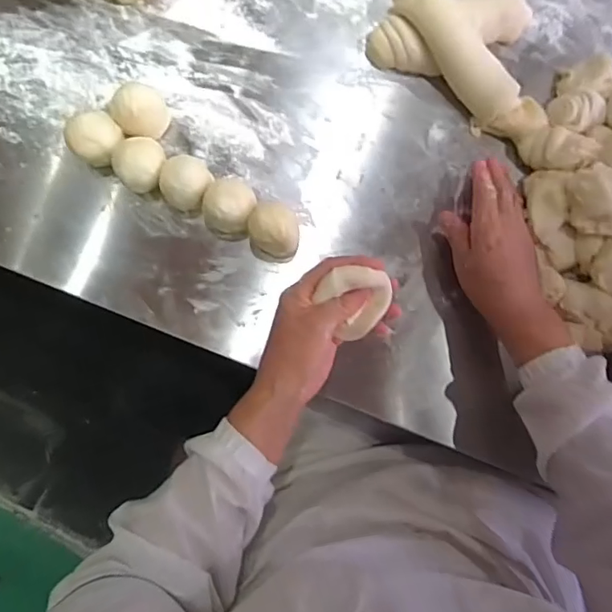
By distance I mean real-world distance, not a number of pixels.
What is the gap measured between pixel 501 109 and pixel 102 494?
1251mm

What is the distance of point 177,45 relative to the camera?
0.579 m

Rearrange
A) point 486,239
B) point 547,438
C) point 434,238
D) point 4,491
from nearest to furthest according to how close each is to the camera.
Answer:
point 547,438, point 486,239, point 434,238, point 4,491

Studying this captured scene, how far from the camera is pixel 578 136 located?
21.12 inches

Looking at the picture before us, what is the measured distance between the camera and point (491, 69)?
0.543 metres

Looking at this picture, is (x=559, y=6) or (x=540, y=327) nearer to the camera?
(x=540, y=327)

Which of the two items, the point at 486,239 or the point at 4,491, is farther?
the point at 4,491

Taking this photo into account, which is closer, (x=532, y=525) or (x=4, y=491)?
(x=532, y=525)

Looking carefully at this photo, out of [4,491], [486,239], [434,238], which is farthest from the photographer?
[4,491]

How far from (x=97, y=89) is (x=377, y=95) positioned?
12.36 inches

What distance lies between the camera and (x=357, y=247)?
55.7 centimetres

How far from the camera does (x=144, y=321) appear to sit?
1.754 feet

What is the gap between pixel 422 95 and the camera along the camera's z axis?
0.577m

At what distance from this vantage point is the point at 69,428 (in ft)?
4.247

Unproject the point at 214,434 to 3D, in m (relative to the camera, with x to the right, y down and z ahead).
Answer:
(-0.079, 0.111, 0.439)

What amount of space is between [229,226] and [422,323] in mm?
229

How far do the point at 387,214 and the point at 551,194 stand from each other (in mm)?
165

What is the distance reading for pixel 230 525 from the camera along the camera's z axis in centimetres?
42.0

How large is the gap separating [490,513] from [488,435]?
7.9 cm

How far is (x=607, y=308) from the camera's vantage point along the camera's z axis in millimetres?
516

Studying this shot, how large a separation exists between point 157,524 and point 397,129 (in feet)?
1.510

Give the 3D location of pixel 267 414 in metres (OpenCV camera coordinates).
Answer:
(-0.032, 0.091, 0.431)

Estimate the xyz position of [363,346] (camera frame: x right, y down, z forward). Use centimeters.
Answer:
(6.0, 4.3, 53.7)
